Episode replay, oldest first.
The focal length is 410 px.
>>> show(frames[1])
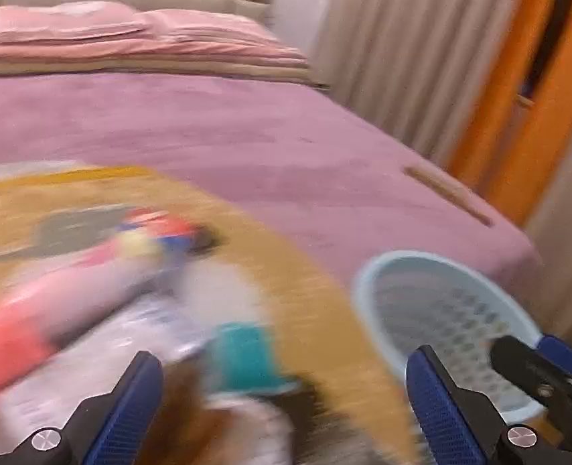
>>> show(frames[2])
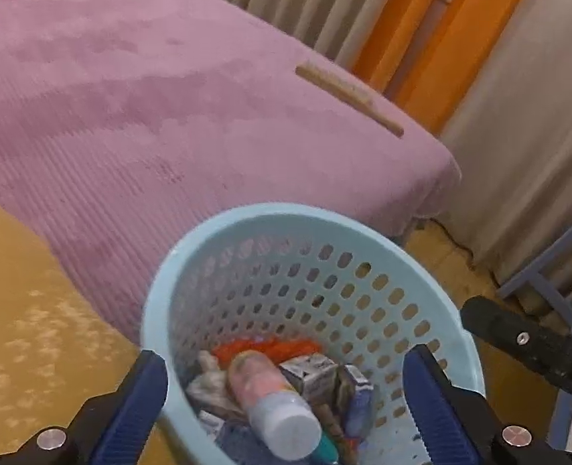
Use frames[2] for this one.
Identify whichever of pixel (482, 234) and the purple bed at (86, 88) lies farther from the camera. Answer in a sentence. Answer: The farther one is pixel (482, 234).
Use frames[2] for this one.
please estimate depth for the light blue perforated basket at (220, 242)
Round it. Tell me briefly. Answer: 31 cm from the camera.
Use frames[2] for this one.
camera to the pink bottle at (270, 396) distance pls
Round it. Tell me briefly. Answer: Roughly 27 cm.
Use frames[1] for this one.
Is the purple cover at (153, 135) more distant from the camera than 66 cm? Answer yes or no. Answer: Yes.
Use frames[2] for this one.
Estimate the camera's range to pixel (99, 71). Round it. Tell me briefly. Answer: Roughly 74 cm.
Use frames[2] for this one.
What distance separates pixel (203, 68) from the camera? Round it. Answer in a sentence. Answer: Pixel (203, 68) sits about 90 cm away.
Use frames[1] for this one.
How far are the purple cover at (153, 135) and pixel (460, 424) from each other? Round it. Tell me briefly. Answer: roughly 107 cm
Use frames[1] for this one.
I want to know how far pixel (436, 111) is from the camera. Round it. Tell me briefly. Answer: Roughly 200 cm.
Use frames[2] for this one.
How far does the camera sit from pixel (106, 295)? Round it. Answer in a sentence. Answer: It's roughly 42 cm from the lens.
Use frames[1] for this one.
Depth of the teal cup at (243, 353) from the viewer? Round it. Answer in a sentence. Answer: It's roughly 26 cm from the lens.
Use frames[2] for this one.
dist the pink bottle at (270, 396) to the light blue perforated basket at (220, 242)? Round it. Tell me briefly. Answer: Close to 12 cm.
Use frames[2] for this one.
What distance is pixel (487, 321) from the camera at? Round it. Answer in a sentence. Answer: The camera is 18 cm from pixel (487, 321).
